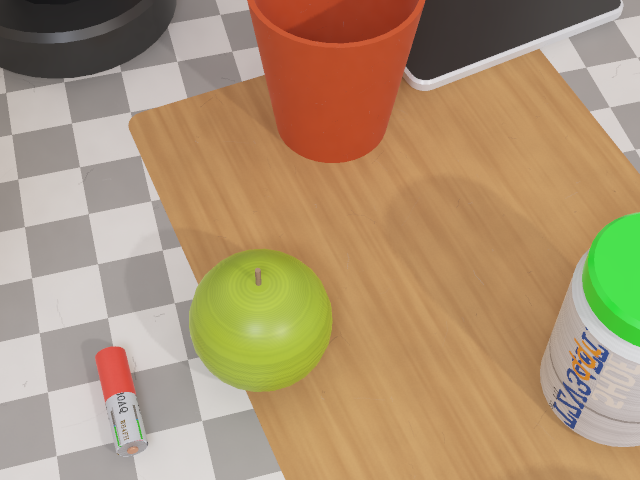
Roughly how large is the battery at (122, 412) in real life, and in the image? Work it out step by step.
Physical span ≈ 5.2 cm
Edges: (107, 347), (133, 454)
Span in pixels = √((133 - 107)² + (454 - 347)²) = 110 px
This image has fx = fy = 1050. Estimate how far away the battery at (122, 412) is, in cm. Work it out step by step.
Depth = focal length × physical span / span in pixels = 1050 × 5.2 / 110 = 49.6 cm
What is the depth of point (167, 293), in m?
0.517
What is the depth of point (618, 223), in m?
0.423
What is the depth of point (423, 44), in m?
0.611
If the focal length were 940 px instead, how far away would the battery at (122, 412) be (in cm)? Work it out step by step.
Depth = focal length × physical span / span in pixels = 940 × 5.2 / 110 = 44.4 cm
